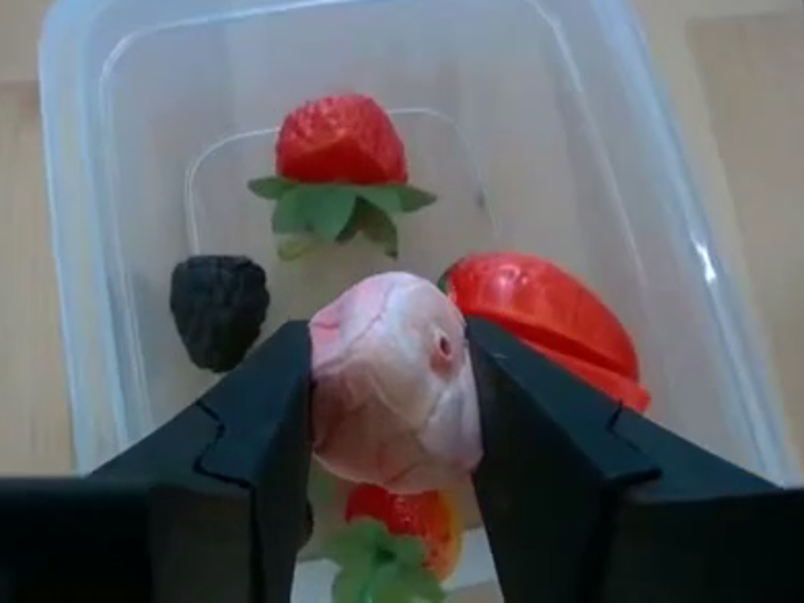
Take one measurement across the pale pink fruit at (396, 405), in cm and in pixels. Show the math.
Real size ≈ 3.4 cm
Opposite edges: (392, 272), (399, 492)
Apparent size = √((399 − 392)² + (492 − 272)²) = 220 px
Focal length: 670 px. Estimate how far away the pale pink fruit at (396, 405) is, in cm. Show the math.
Depth = focal length × real size / apparent size = 670 × 3.4 / 220 = 10.4 cm
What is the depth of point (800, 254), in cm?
18.7
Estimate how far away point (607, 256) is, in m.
0.192
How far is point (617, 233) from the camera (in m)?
0.194
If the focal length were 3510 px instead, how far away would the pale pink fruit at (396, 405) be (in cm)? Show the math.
Depth = focal length × real size / apparent size = 3510 × 3.4 / 220 = 54.2 cm
